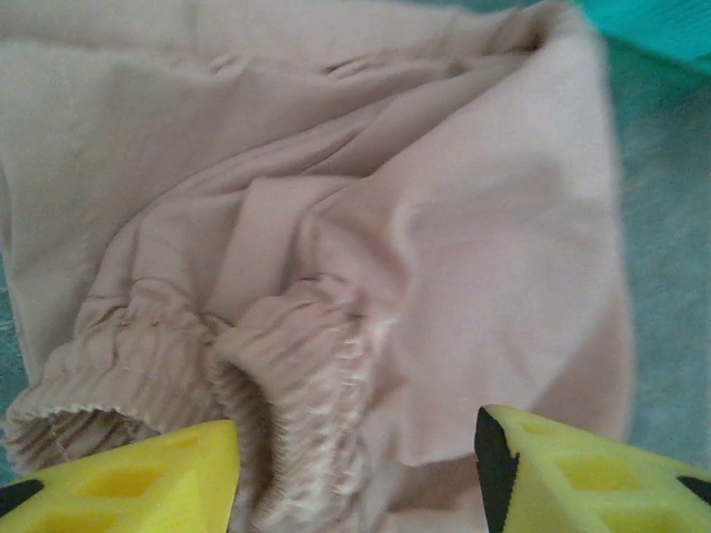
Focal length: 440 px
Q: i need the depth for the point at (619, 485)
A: 65mm
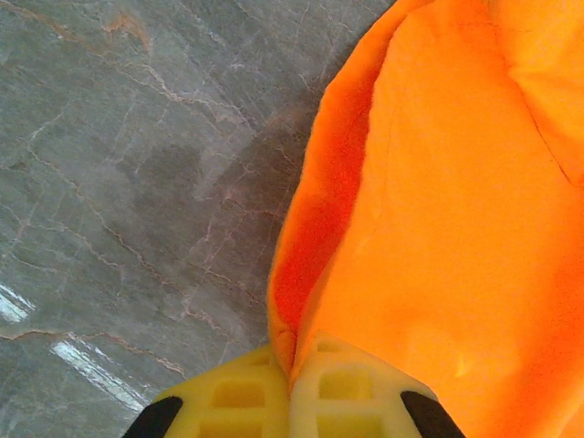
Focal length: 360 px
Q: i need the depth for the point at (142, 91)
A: 151mm
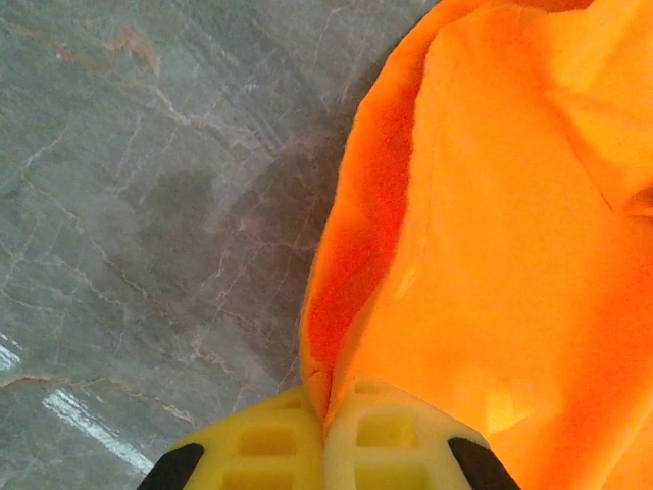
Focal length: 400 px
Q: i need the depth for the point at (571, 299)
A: 224mm
